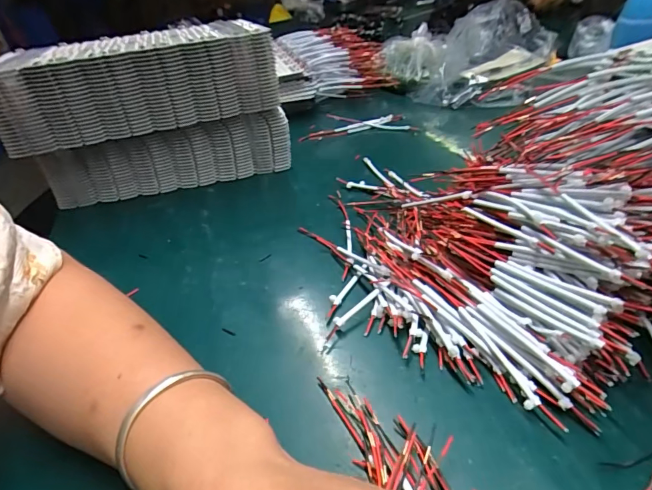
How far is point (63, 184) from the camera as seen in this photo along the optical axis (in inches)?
19.90

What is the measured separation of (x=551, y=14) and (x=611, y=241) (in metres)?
1.09

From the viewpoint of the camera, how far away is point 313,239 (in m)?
0.42

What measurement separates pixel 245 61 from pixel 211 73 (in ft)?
0.13

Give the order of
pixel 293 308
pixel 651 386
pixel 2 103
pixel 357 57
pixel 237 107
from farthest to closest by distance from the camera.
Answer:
pixel 357 57, pixel 237 107, pixel 2 103, pixel 293 308, pixel 651 386

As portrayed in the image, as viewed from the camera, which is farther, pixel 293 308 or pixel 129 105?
pixel 129 105

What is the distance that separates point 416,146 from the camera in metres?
0.62

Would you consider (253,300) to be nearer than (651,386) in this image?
No

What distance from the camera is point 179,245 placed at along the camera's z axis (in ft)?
1.43

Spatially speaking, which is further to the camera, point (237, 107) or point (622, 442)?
point (237, 107)

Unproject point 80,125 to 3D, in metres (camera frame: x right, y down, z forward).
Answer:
(-0.264, -0.128, 0.445)

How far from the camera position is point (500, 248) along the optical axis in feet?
0.99

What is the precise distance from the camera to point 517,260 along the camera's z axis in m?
0.29

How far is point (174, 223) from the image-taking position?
47.2cm

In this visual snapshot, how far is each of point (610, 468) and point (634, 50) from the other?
0.37 metres

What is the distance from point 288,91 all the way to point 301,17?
1.03 metres

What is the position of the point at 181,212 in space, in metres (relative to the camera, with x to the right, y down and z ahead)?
(-0.173, -0.039, 0.493)

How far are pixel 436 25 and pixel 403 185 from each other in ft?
2.18

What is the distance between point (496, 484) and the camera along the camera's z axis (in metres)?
0.22

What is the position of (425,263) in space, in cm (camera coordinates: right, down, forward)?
(7.7, 1.4, 32.2)

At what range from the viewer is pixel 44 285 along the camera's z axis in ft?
0.84

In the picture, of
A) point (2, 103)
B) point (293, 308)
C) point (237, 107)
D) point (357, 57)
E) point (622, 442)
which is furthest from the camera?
point (357, 57)

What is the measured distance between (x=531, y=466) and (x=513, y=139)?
283 millimetres
